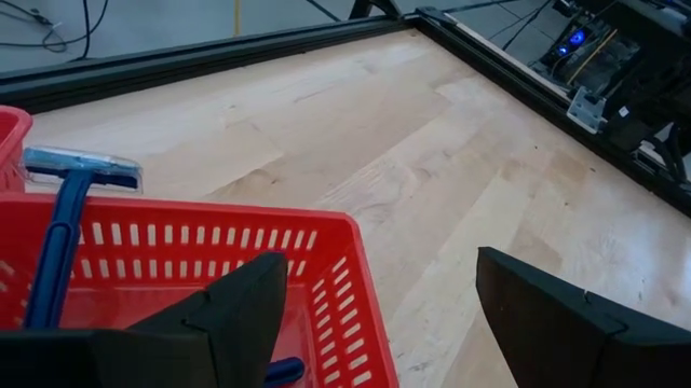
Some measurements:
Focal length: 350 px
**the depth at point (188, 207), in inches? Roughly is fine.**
About 6 inches.

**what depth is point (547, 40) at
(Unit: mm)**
3649 millimetres from the camera.

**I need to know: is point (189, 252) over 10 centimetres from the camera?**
yes

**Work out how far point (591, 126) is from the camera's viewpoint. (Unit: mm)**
Point (591, 126) sits about 515 millimetres away.

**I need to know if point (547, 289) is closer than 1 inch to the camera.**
no

